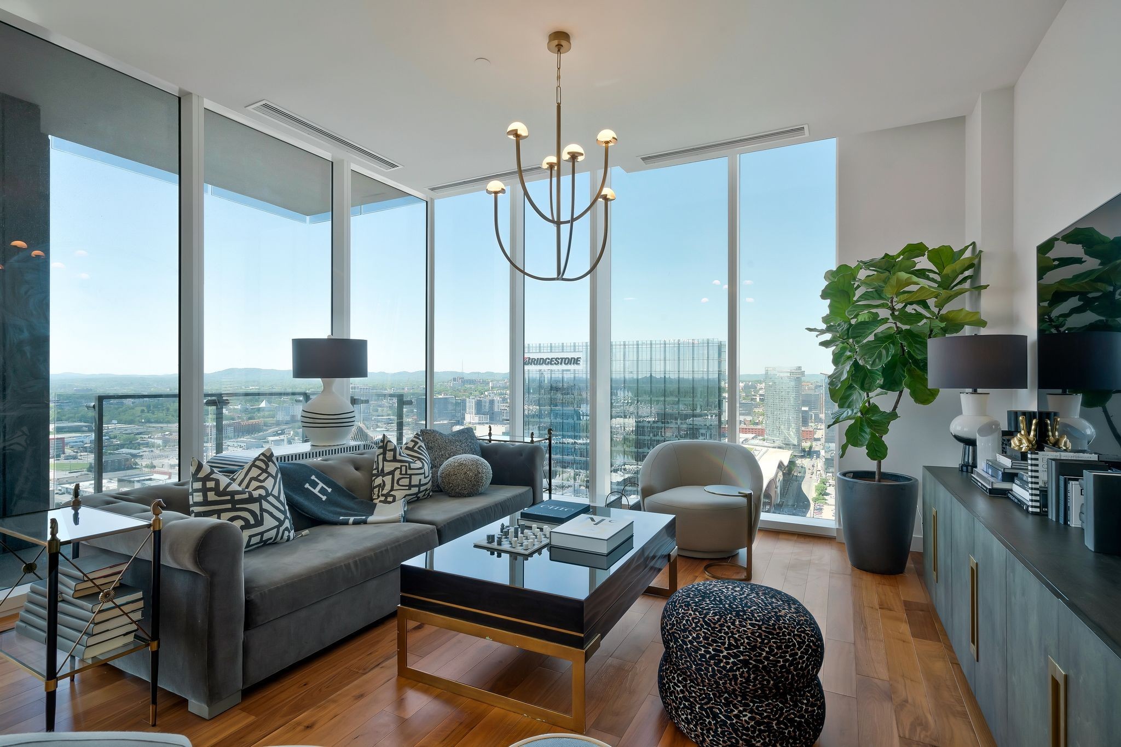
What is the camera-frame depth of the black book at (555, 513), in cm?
290.8
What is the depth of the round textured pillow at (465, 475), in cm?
369.3
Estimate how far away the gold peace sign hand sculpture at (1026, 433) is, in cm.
233.2
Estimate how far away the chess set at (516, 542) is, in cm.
249.8
